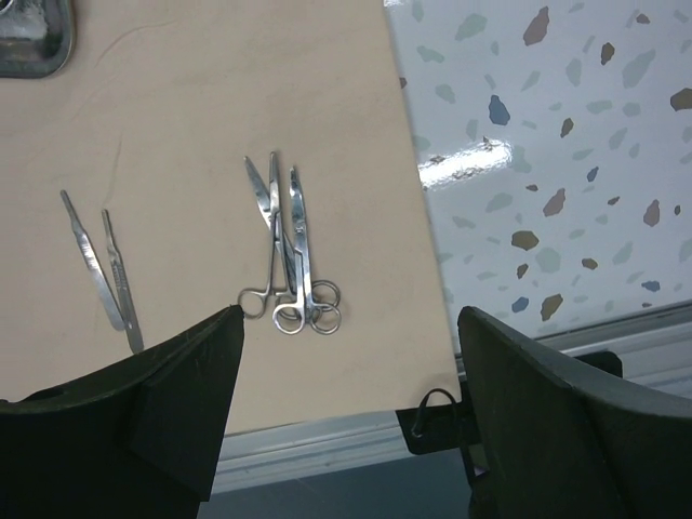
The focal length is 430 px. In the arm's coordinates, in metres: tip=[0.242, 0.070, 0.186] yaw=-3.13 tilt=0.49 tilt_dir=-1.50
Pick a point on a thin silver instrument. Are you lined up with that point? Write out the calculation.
Thin silver instrument: pixel (82, 238)
Where the gripper would land: (362, 199)
Offset right in the image: about -0.219 m
Offset up in the image: about -0.030 m
Image right, in the arm's axes = (cos(yaw), sin(yaw)) = (cos(-3.13), sin(-3.13)) = (-1.000, -0.012)
Image up, in the arm's axes = (-sin(yaw), cos(yaw)) = (0.012, -1.000)
Move = offset right * image right + offset up * image up = -0.219 * (-1.000, -0.012) + (-0.030) * (0.012, -1.000) = (0.219, 0.033) m
Goal = tip + move = (0.242, 0.070) + (0.219, 0.033) = (0.461, 0.103) m
Length of the move = sqrt(0.219^2 + 0.033^2) = 0.221 m
Lined up (within 0.02 m)? 0.221 >= 0.02, so no
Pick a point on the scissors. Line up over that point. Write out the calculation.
Scissors: pixel (306, 307)
Where the gripper would land: (362, 199)
Offset right in the image: about -0.045 m
Offset up in the image: about -0.089 m
Image right, in the arm's axes = (cos(yaw), sin(yaw)) = (cos(-3.13), sin(-3.13)) = (-1.000, -0.012)
Image up, in the arm's axes = (-sin(yaw), cos(yaw)) = (0.012, -1.000)
Move = offset right * image right + offset up * image up = -0.045 * (-1.000, -0.012) + (-0.089) * (0.012, -1.000) = (0.044, 0.090) m
Goal = tip + move = (0.242, 0.070) + (0.044, 0.090) = (0.286, 0.160) m
Length of the move = sqrt(0.044^2 + 0.090^2) = 0.100 m
Lined up to begin with (within 0.02 m)? 0.100 >= 0.02, so no
